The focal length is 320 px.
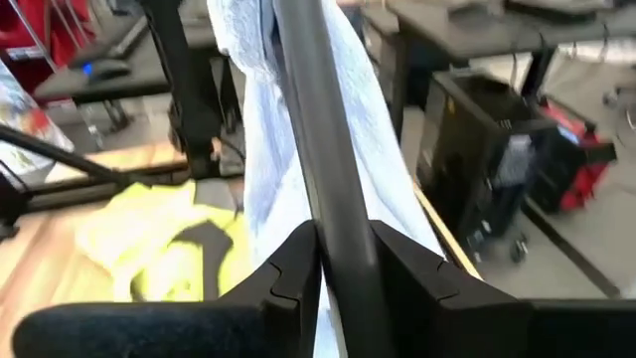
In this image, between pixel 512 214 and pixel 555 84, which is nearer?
pixel 512 214

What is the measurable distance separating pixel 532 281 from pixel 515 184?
0.436 metres

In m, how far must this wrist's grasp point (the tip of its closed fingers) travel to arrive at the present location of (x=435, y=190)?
1.351

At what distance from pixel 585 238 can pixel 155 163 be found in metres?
1.766

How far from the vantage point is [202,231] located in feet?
1.656

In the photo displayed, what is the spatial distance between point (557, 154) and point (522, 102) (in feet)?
1.782

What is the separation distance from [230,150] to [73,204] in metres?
0.313

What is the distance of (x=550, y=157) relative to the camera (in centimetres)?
146.2

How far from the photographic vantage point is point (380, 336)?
78 mm

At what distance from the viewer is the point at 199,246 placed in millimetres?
485

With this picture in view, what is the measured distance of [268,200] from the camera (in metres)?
0.179

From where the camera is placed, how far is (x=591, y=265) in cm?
134.1

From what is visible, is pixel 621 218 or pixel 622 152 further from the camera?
pixel 622 152

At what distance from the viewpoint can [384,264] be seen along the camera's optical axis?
86mm

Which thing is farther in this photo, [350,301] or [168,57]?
[168,57]

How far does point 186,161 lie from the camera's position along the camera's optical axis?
652 mm

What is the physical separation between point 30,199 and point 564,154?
1.825 m

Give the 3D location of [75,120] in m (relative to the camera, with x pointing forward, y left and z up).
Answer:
(2.235, 1.690, 0.402)

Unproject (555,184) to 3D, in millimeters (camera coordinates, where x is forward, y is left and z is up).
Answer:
(1476, -1105, -28)

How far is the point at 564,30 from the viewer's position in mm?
683

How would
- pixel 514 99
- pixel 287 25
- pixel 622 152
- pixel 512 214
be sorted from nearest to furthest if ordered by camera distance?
pixel 287 25
pixel 514 99
pixel 512 214
pixel 622 152

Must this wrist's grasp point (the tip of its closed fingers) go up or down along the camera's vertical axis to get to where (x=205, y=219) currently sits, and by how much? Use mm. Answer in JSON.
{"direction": "down", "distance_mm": 48}

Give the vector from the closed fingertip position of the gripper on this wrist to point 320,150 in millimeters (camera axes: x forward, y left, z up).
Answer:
(-24, 9, 26)

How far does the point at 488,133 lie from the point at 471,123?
75 millimetres

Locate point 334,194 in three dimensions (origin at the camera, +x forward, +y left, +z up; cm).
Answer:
(8.3, -0.5, -0.4)

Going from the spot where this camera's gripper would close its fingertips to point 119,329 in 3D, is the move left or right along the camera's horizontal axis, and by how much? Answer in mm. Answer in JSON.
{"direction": "left", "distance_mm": 32}

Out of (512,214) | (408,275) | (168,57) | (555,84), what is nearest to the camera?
(408,275)
